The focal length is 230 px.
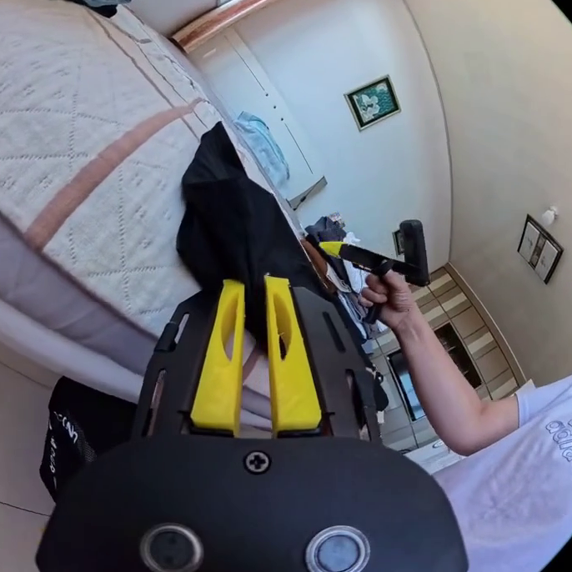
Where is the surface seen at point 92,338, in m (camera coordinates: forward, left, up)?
(0.122, 0.130, -0.037)

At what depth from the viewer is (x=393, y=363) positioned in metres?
4.305

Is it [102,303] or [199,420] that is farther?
[102,303]

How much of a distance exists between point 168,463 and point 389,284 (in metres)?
0.380

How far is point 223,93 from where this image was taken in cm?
178.5

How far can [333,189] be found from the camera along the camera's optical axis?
2919 mm

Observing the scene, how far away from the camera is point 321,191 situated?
288.7 centimetres

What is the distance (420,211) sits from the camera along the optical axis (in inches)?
137.69

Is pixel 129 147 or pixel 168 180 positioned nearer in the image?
pixel 129 147

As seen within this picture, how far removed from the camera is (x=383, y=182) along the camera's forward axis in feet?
9.843

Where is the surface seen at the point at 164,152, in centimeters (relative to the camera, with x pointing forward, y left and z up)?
(14.7, 9.1, 10.5)

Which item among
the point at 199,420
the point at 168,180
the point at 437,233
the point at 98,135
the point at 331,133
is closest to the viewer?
the point at 199,420

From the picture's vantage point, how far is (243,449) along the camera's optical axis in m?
0.048

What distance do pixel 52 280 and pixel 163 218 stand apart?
3.19 inches

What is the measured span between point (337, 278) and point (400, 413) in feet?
13.067

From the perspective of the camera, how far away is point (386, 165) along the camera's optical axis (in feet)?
9.272

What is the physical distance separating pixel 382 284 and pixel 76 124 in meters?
0.413

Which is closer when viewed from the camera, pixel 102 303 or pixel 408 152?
pixel 102 303

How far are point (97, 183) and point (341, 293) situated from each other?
1240mm

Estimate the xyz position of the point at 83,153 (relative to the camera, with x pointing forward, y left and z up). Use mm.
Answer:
(86, 111, 76)

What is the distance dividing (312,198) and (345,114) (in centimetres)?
113.8

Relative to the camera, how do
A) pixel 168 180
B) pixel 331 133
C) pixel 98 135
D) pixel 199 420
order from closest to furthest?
pixel 199 420 < pixel 98 135 < pixel 168 180 < pixel 331 133

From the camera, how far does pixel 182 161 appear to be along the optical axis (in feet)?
0.553
